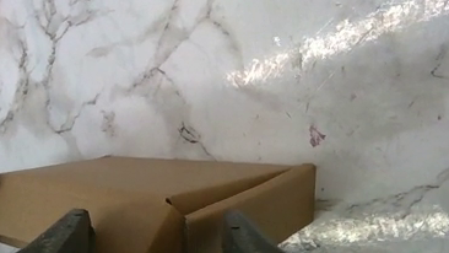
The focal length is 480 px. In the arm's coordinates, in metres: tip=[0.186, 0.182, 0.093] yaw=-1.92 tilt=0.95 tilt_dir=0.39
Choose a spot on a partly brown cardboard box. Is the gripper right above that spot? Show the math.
Partly brown cardboard box: pixel (156, 210)
Spot straight below the gripper: (157, 216)
Gap right in the image ≈ 0.004 m
Gap up in the image ≈ 0.005 m
Image right, in the arm's axes = (cos(yaw), sin(yaw)) = (cos(-1.92), sin(-1.92)) = (-0.342, -0.940)
Image up, in the arm's axes = (-sin(yaw), cos(yaw)) = (0.940, -0.342)
Move = gap right · image right + gap up · image up = 0.004 · (-0.342, -0.940) + 0.005 · (0.940, -0.342) = (0.003, -0.005) m
Target = tip + move = (0.186, 0.182) + (0.003, -0.005) = (0.189, 0.177) m
Length of the move = √(0.003² + (-0.005)²) = 0.006 m
Lined up (within 0.02 m)? 0.006 < 0.02, so yes
